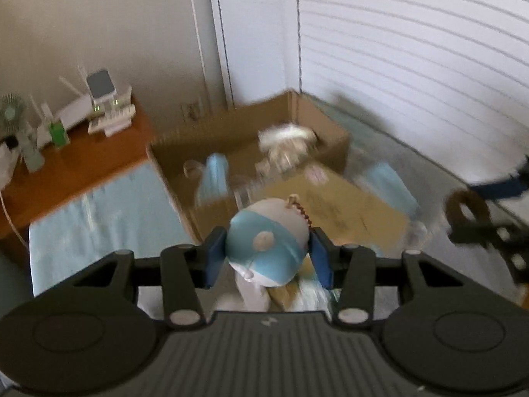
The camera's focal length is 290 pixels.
Prompt: In the wrist camera image, which vertical direction is the cardboard carton near (230, 133) from the round plush toy? Reply with down or up.
Response: up

Prompt: Would the robot find the round plush toy too wide for its fingers, which open to 6 centimetres? Yes or no?
Response: no

Prompt: What depth direction, closer to the camera or farther from it, takes the round plush toy to the cardboard carton near (230, 133)?
Response: farther

